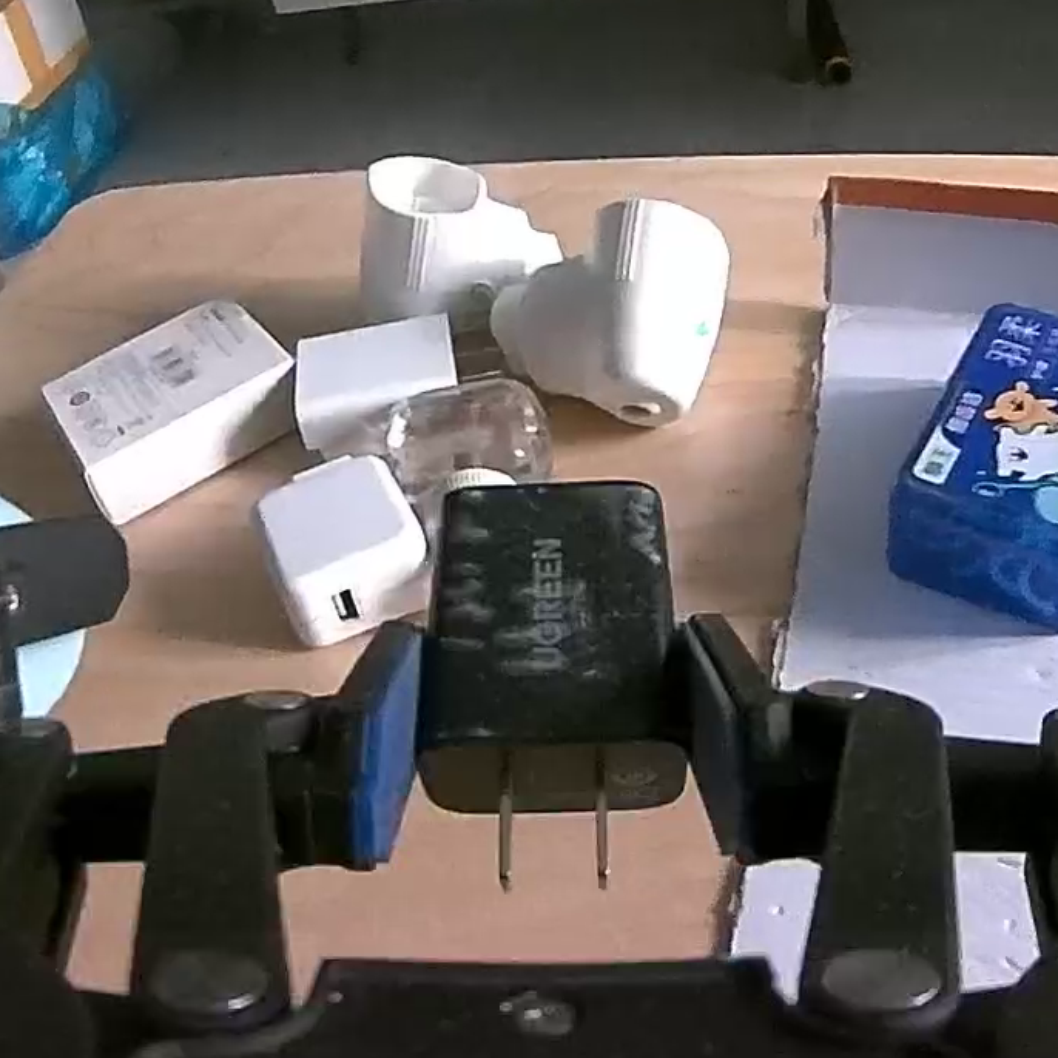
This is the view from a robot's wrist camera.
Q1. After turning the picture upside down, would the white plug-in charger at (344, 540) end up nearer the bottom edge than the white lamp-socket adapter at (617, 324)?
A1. no

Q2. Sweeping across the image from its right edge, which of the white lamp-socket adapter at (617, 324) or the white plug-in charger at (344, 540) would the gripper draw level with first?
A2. the white lamp-socket adapter

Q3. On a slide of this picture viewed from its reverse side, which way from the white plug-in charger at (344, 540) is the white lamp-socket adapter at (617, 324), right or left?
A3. left

